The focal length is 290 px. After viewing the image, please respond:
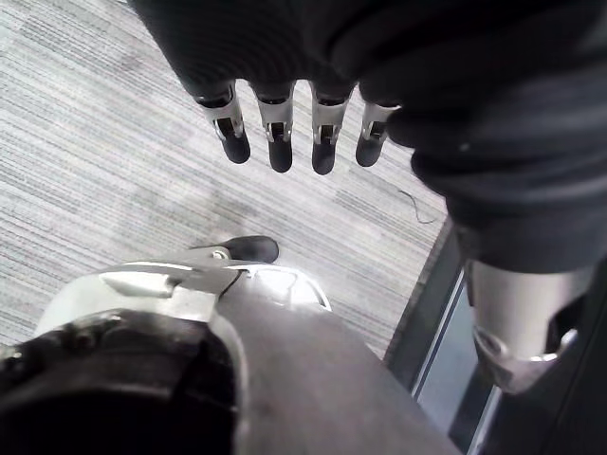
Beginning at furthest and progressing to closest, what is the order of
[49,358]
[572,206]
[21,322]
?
1. [21,322]
2. [49,358]
3. [572,206]

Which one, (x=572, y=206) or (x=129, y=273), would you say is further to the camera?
(x=129, y=273)

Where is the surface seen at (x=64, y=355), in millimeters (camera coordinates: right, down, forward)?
(-67, 33, 78)

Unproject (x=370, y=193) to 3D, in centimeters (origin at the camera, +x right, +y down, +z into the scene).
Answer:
(12.3, -9.0, 61.0)

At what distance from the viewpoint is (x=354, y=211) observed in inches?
23.84

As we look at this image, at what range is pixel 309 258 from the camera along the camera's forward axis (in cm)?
59.1

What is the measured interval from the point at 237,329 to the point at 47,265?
1.897ft

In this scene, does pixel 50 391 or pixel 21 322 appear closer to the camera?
pixel 50 391

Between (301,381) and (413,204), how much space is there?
60.4cm

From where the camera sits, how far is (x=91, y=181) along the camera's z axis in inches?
19.63

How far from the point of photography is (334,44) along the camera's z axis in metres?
0.063

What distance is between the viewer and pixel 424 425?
0.088 metres

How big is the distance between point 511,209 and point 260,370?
7.4 cm

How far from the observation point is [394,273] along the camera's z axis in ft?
2.058

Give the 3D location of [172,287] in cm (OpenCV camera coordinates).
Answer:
(-6.1, 2.2, 12.5)

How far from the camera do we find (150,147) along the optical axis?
0.516 meters

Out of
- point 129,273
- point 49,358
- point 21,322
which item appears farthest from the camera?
point 21,322

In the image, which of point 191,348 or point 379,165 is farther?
point 379,165

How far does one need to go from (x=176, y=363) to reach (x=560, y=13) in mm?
108

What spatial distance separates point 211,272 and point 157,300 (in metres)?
0.032

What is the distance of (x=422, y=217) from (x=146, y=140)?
1.863 ft

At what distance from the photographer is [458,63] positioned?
48 millimetres

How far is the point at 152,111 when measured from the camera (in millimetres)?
514
